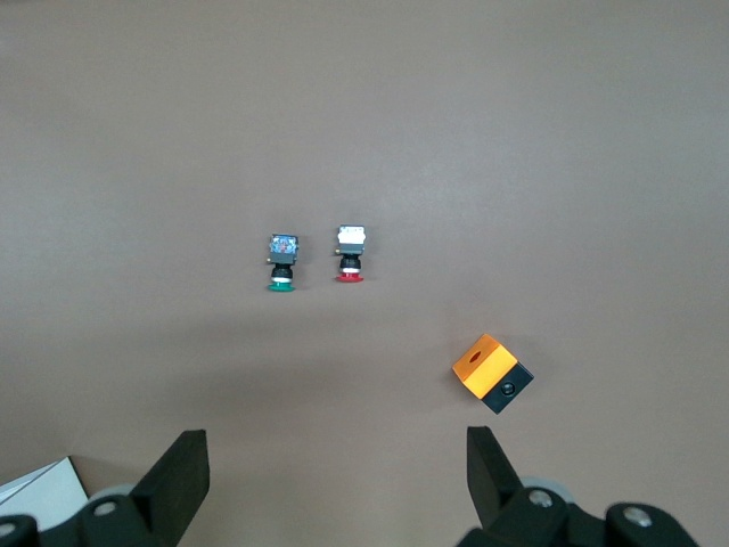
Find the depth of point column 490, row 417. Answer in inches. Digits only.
26.4
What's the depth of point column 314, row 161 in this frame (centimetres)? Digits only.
63.4
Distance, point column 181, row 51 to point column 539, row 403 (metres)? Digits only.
0.735
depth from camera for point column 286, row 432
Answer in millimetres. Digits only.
671
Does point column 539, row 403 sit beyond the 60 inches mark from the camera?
no
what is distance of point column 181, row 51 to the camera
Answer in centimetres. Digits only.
61.8
